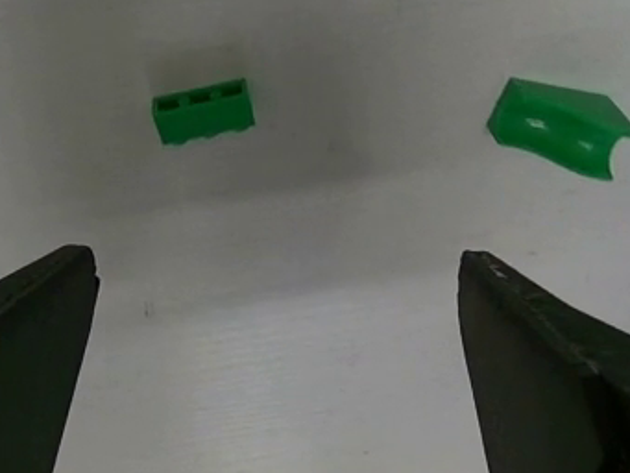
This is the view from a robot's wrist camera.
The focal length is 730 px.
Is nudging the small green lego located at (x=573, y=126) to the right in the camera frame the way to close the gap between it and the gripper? no
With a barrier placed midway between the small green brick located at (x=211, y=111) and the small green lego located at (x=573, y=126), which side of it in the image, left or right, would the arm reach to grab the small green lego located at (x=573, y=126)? right
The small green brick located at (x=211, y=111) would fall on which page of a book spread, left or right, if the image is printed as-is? left
